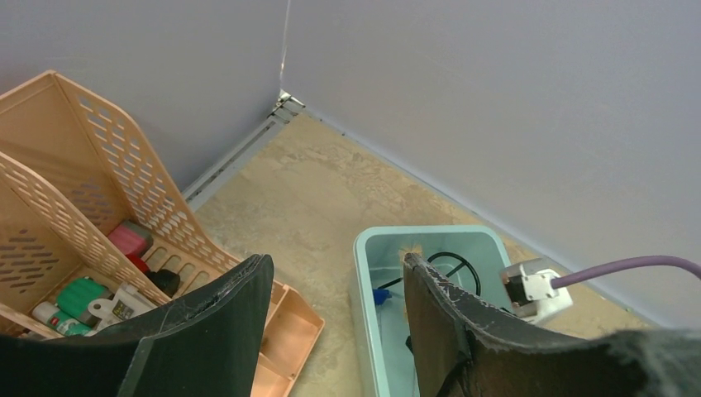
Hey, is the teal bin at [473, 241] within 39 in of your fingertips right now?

yes

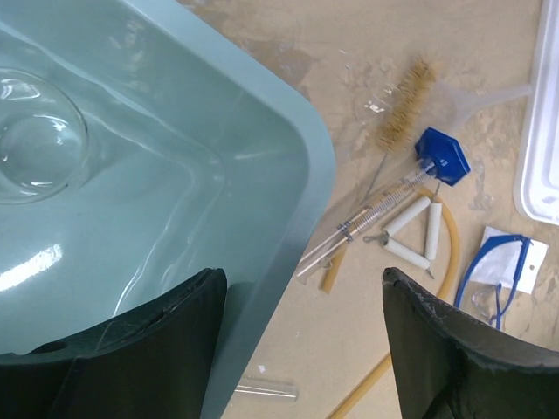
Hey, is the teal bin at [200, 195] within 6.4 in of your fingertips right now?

yes

